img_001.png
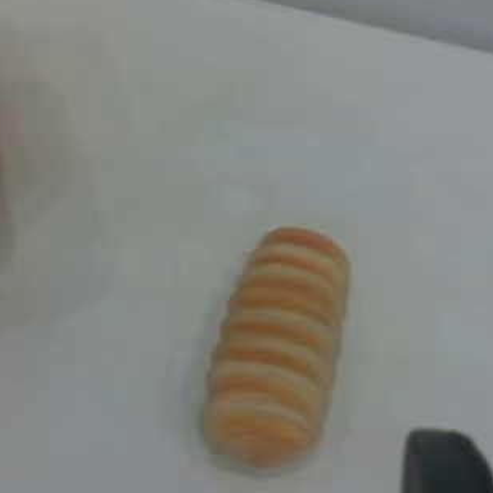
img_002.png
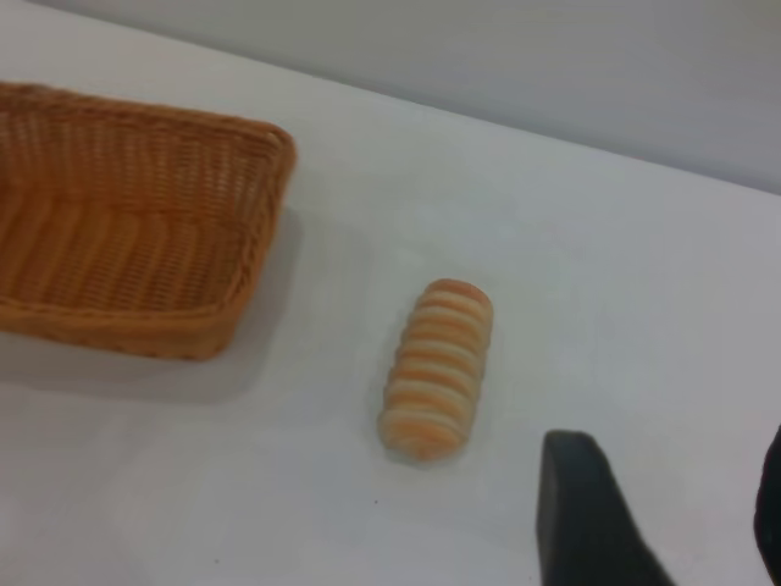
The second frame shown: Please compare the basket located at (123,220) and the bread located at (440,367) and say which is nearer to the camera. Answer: The bread
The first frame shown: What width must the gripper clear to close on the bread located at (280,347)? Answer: 6.5 centimetres
